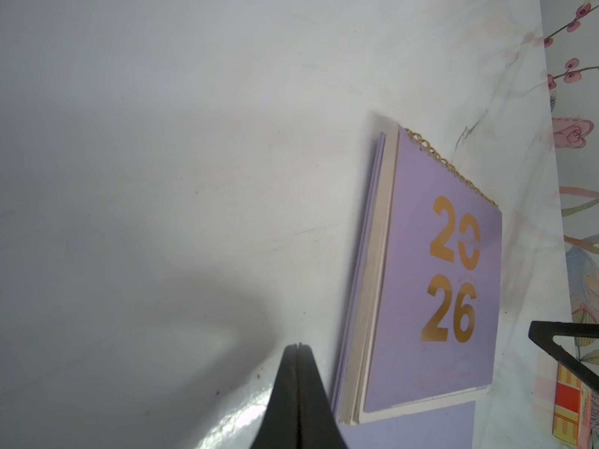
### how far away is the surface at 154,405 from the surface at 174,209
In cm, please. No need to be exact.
6cm

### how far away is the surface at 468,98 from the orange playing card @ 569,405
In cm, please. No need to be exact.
38cm

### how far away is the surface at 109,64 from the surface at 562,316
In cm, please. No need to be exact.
55cm

